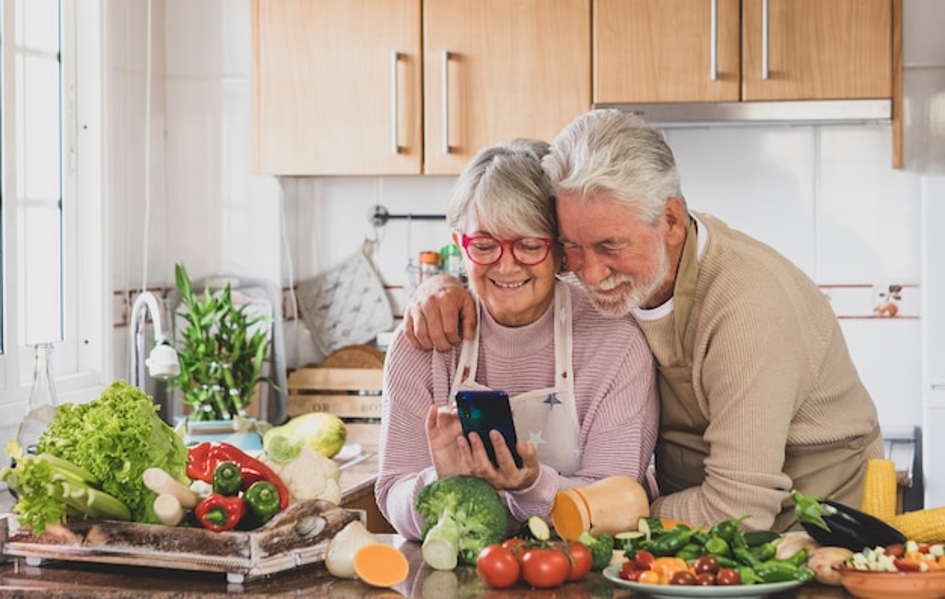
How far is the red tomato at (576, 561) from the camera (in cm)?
208.0
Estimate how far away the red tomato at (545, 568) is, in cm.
204.1
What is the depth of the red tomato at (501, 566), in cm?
204.1
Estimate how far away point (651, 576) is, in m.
1.945
